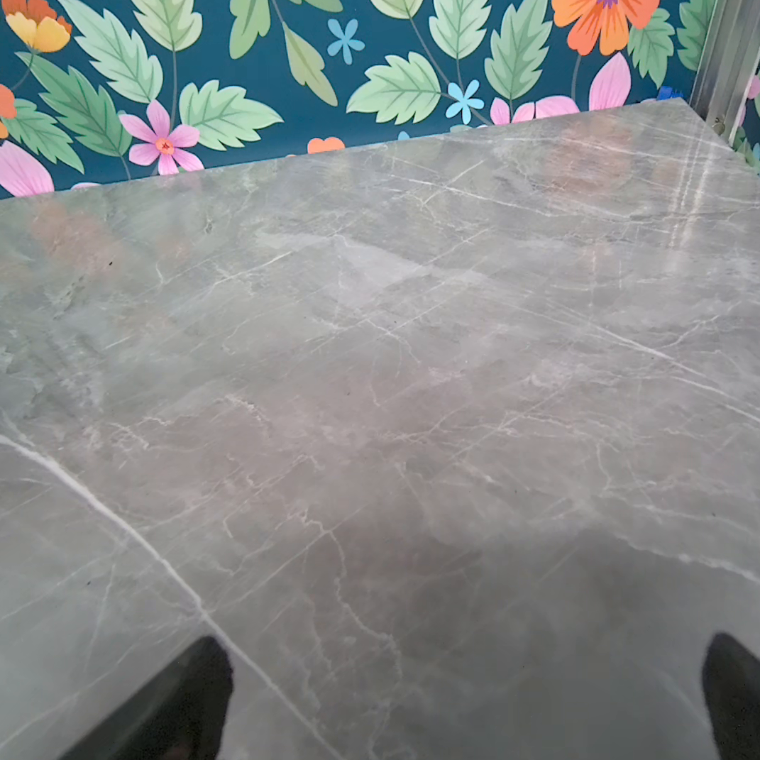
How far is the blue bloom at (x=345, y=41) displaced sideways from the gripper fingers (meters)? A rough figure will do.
From here, 0.08 meters left.

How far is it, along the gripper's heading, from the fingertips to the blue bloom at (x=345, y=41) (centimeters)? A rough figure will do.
Still 36 centimeters.

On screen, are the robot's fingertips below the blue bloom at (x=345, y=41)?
Yes.

